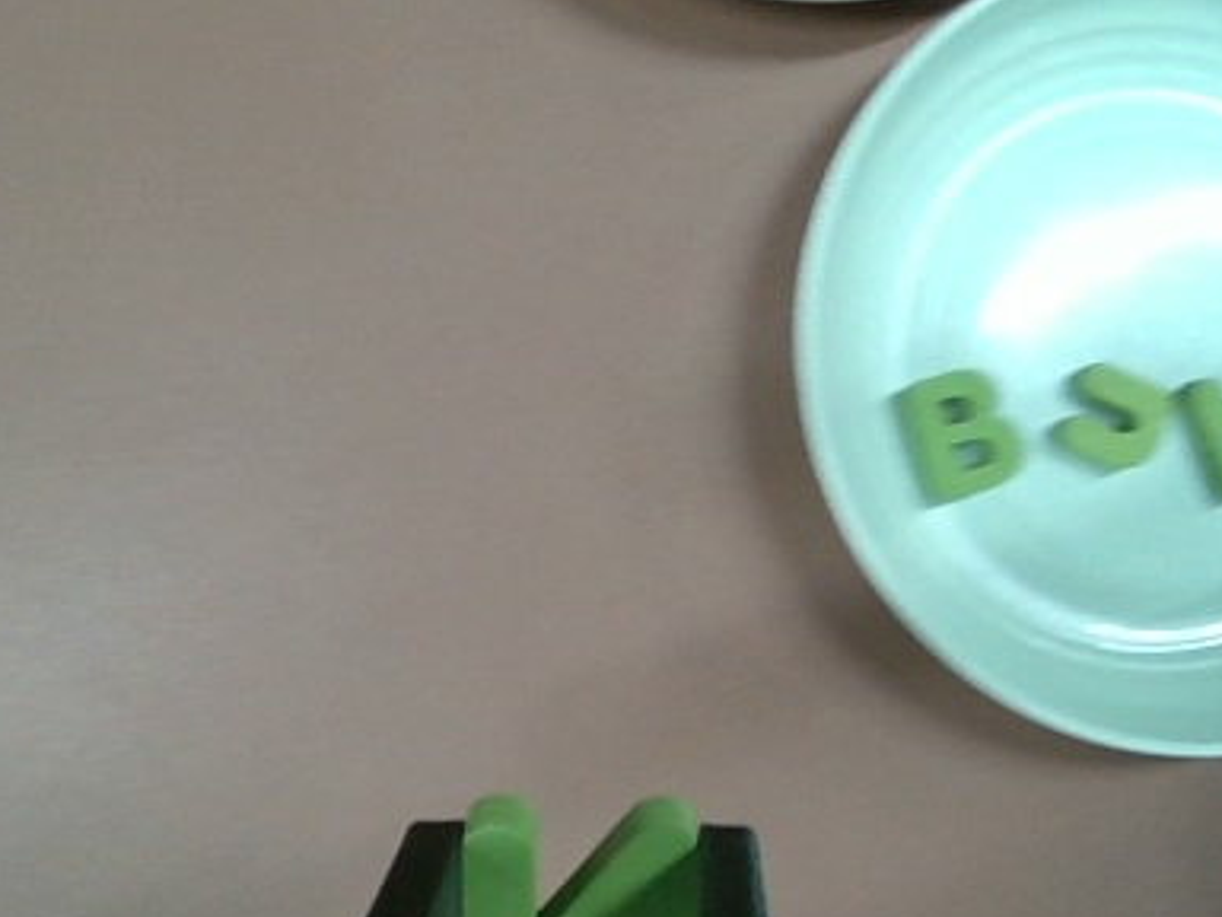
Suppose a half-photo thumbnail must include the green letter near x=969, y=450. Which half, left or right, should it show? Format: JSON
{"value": "right"}
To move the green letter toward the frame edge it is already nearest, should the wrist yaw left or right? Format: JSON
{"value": "left"}
